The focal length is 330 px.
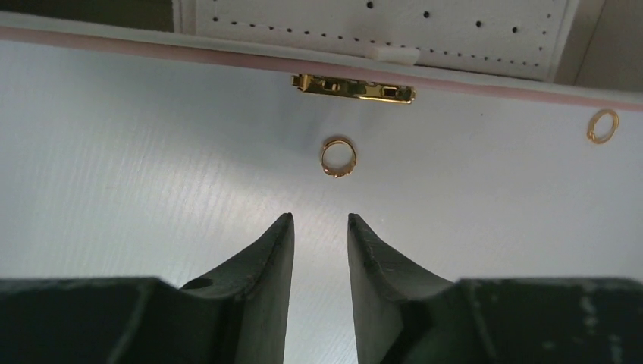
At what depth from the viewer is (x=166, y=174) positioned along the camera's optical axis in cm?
16.6

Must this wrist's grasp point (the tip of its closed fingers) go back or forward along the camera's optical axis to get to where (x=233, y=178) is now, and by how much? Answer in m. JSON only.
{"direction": "forward", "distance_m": 0.024}

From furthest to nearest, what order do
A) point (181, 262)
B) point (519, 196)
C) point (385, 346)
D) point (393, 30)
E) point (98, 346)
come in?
1. point (519, 196)
2. point (181, 262)
3. point (393, 30)
4. point (385, 346)
5. point (98, 346)

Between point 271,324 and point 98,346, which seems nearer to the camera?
point 98,346

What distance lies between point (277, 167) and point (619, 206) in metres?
0.250

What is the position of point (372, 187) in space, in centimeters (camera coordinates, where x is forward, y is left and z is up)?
(19.1, -2.9, -0.3)

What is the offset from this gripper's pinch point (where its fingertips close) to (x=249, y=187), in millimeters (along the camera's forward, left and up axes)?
(28, 39, 15)

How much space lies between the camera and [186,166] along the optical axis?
0.167 meters

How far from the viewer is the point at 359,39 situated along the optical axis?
0.085 m

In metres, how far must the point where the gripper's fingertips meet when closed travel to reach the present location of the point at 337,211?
0.044

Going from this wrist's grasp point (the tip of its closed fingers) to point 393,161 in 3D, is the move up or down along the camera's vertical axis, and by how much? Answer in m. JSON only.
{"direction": "up", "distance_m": 0.030}

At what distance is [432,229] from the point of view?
21.0 cm

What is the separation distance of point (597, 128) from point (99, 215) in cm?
29.9

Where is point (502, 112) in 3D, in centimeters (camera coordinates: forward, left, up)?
(19.0, -10.5, 4.2)

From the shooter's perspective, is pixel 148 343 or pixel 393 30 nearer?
pixel 148 343

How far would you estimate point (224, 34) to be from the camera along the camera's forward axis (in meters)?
0.078

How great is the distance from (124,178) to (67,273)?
0.214 ft

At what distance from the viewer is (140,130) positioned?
0.512 ft

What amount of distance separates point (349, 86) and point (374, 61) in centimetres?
1.1

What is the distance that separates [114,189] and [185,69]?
0.071 metres

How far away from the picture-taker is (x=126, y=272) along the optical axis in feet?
0.594

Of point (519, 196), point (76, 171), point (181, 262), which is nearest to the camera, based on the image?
point (76, 171)

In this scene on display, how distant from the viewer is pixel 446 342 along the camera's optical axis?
0.120ft

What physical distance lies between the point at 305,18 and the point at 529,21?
6.6cm

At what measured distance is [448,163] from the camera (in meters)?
0.195

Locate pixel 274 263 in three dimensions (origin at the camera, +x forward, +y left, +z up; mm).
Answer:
(90, 13, -22)
